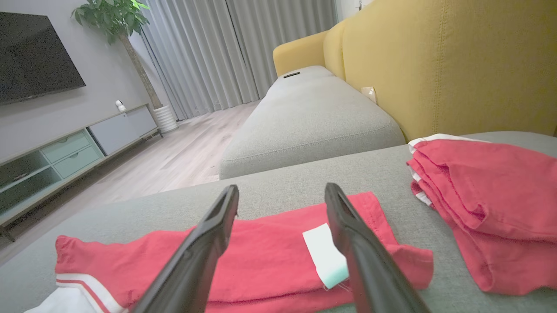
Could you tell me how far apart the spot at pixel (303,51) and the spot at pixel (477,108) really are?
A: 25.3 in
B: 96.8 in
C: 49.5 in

B

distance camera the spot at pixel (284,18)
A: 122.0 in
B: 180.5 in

A

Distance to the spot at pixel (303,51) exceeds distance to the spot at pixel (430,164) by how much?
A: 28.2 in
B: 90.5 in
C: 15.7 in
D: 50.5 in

B

